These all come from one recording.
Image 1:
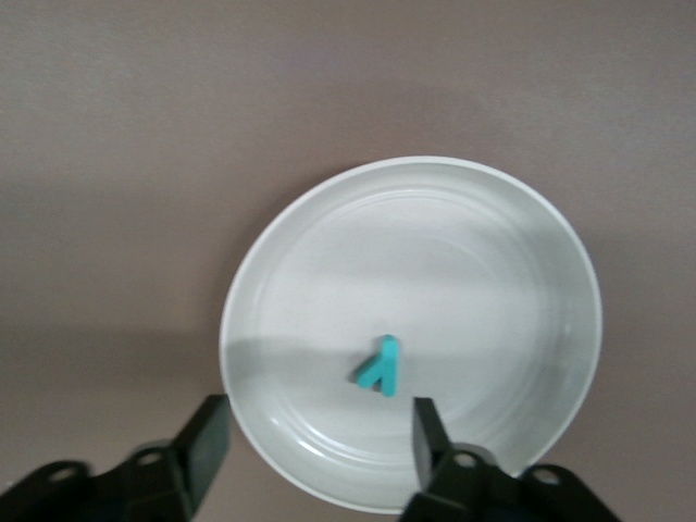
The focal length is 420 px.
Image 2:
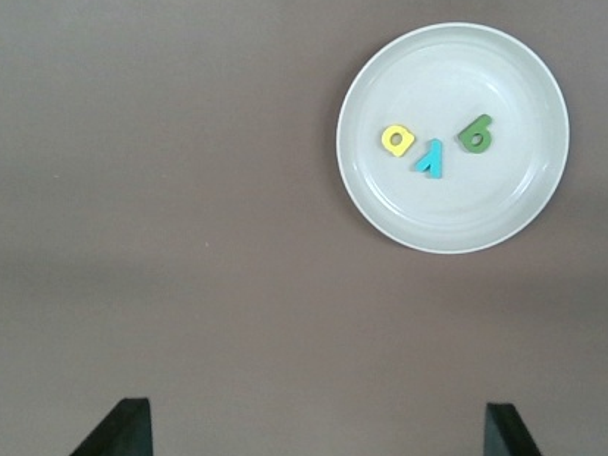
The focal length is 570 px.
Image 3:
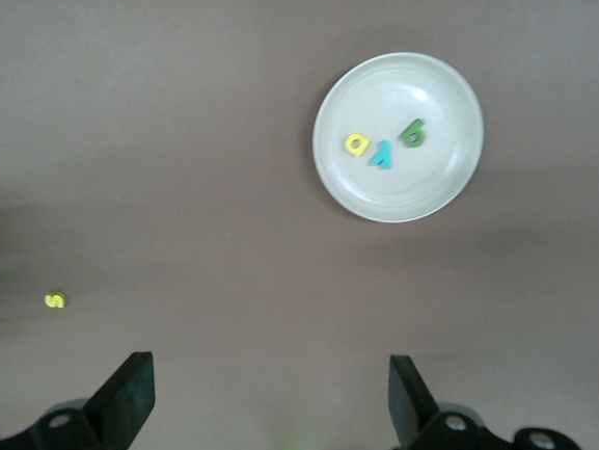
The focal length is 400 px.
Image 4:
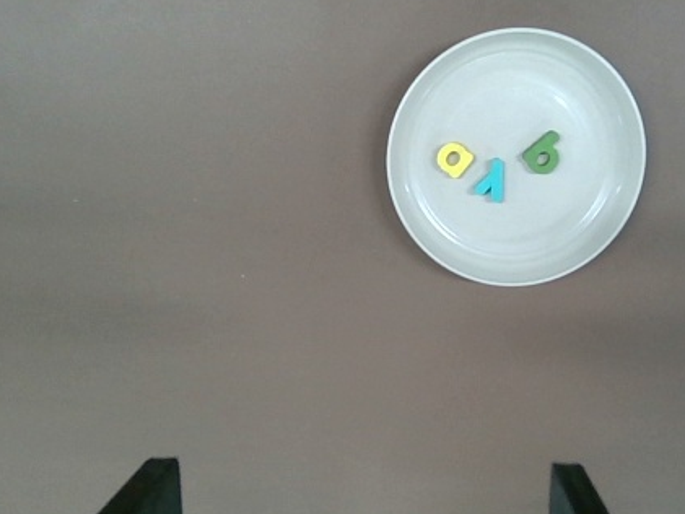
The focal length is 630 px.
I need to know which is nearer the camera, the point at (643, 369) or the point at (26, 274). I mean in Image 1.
the point at (26, 274)

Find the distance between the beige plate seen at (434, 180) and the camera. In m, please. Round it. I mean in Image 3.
about 0.50 meters

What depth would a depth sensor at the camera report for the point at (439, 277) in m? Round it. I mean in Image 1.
about 0.23 meters

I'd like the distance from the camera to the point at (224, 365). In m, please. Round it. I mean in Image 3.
about 0.60 meters

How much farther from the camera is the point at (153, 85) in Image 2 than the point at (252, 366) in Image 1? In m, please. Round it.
0.29 meters

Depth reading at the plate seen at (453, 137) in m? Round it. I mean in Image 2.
about 0.49 meters

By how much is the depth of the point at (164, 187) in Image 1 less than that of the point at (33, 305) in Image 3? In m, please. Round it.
0.37 meters

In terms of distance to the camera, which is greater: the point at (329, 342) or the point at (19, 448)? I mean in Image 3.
the point at (329, 342)

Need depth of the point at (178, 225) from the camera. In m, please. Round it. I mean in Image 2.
about 0.55 meters

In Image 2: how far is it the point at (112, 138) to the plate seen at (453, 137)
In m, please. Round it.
about 0.31 meters

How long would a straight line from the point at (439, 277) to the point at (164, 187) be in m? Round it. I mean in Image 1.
about 0.15 meters

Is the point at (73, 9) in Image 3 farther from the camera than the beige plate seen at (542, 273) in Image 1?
yes

